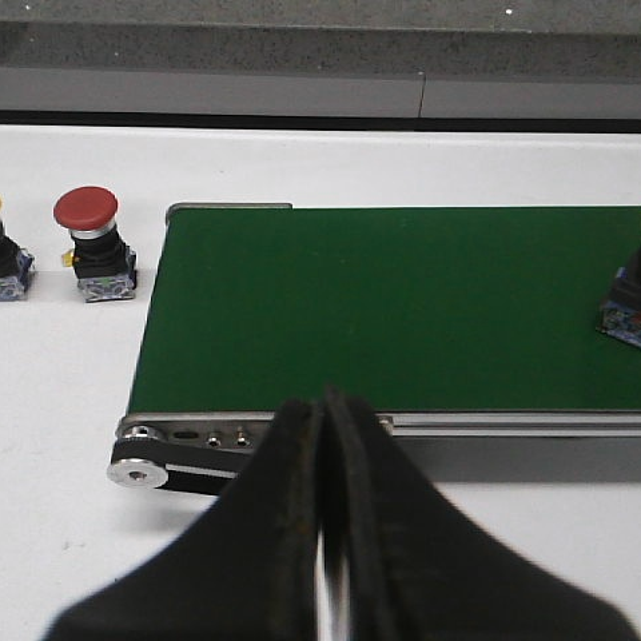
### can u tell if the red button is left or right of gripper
left

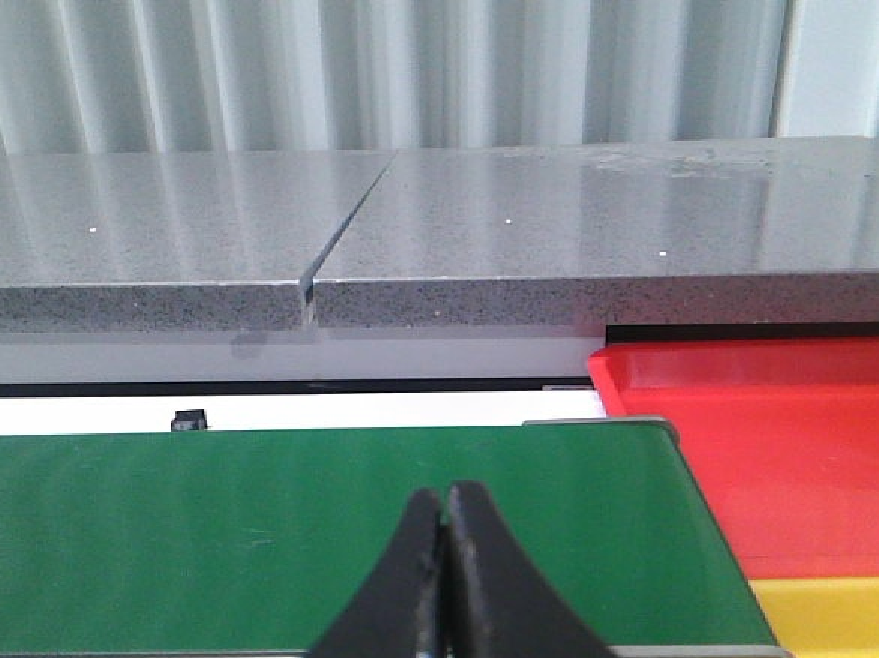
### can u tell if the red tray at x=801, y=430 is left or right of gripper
right

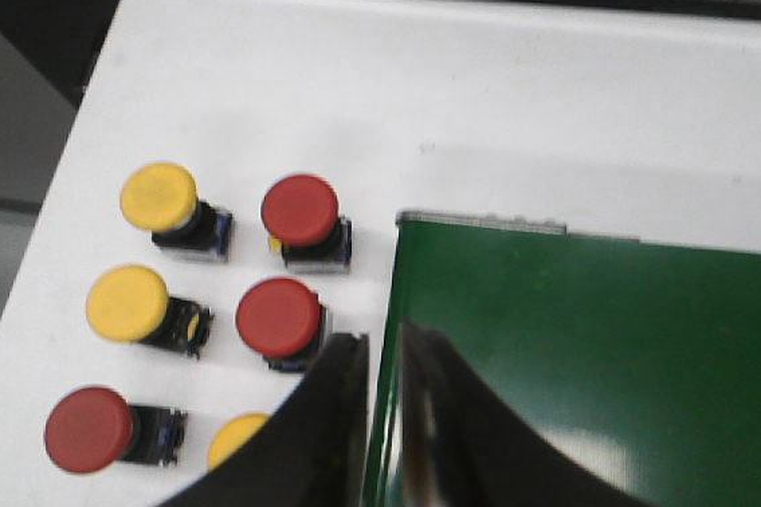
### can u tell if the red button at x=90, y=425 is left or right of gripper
left

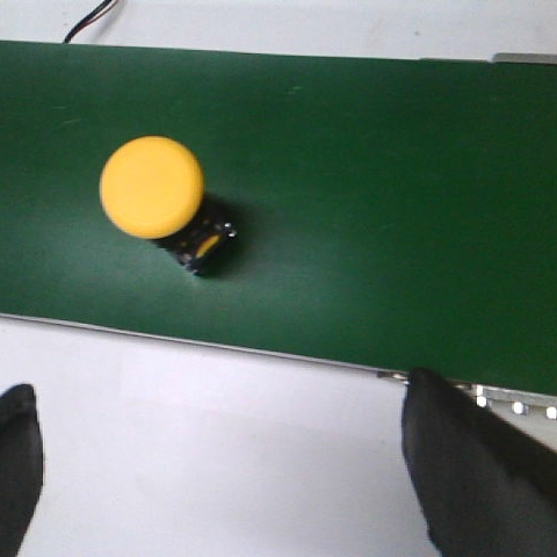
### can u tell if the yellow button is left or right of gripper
left

